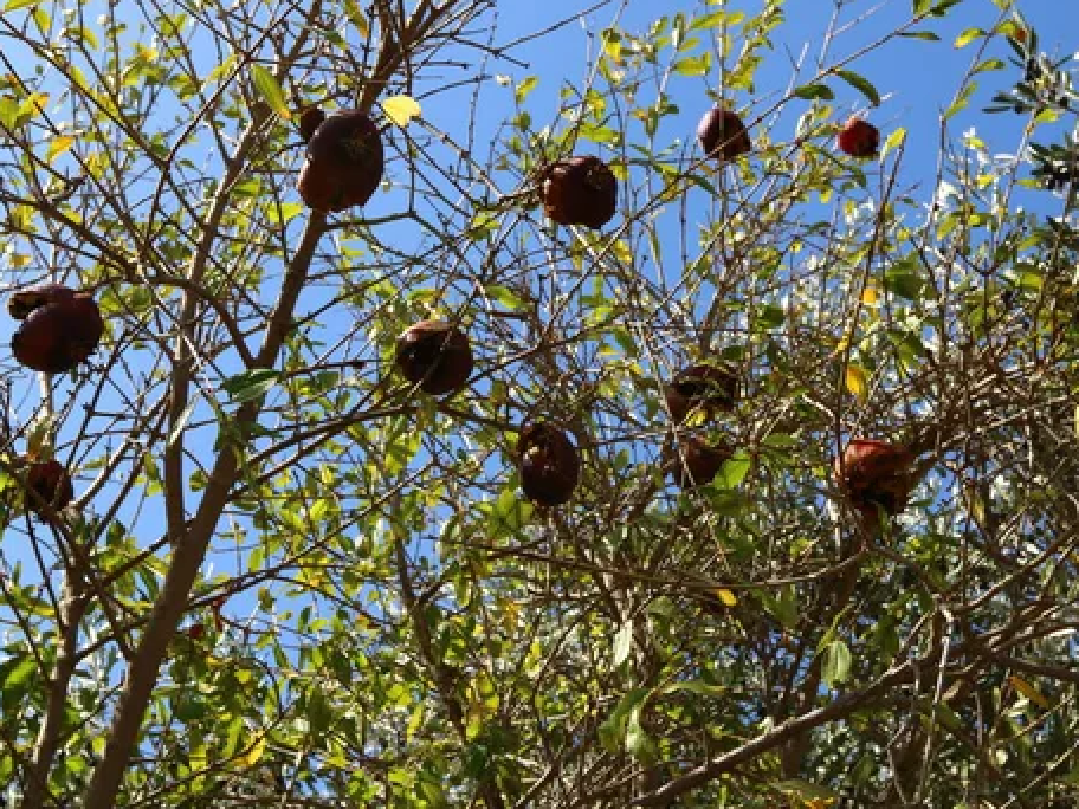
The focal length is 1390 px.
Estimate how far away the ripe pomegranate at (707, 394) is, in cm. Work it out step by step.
Edge pixels: (665, 394), (740, 394)
True size ≈ 15.4 cm
Size in pixels = 740 - 665 = 75 px
Depth = focal length · true size / size in pixels = 1390 · 15.4 / 75 = 285.4 cm
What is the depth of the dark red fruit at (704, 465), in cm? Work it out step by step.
Edge pixels: (672, 459), (728, 459)
True size ≈ 11.1 cm
Size in pixels = 728 - 672 = 56 px
Depth = focal length · true size / size in pixels = 1390 · 11.1 / 56 = 275.5 cm
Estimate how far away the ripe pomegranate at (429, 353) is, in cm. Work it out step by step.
Edge pixels: (394, 358), (474, 358)
True size ≈ 13.7 cm
Size in pixels = 474 - 394 = 80 px
Depth = focal length · true size / size in pixels = 1390 · 13.7 / 80 = 238.0 cm
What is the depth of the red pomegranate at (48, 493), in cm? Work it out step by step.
Edge pixels: (48, 458), (48, 521)
True size ≈ 12.5 cm
Size in pixels = 521 - 458 = 63 px
Depth = focal length · true size / size in pixels = 1390 · 12.5 / 63 = 275.8 cm
